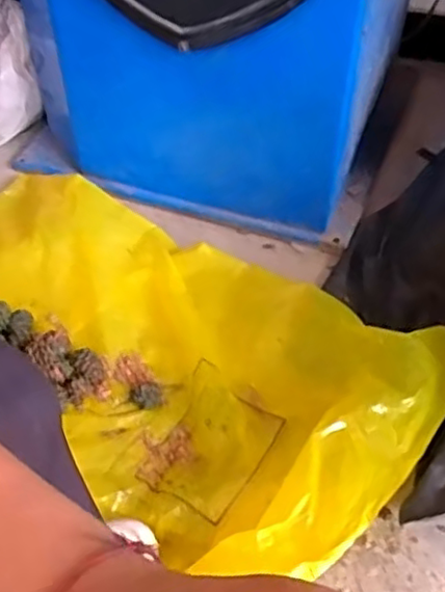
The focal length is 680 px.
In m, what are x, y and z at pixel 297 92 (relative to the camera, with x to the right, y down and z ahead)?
(0.110, -0.308, 1.058)

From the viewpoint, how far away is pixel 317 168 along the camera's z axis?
1108 millimetres

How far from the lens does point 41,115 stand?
1442 mm

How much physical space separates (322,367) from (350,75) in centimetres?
41.0

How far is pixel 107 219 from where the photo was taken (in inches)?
44.96

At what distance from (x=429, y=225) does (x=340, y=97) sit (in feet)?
0.817

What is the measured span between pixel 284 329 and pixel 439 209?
315 mm

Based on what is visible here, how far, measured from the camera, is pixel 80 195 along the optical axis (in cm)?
116.1

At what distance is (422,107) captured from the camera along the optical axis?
150.0 centimetres

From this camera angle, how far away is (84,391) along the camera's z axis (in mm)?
951

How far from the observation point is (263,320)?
3.356 ft

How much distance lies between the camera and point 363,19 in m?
0.915

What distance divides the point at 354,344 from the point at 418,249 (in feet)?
0.803

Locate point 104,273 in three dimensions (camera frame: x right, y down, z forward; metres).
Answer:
(-0.193, -0.036, 1.085)

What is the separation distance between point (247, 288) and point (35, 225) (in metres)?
0.384

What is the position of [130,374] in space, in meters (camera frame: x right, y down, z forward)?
(-0.136, 0.115, 0.980)

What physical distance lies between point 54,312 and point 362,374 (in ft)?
1.585

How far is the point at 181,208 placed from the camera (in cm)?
122.0
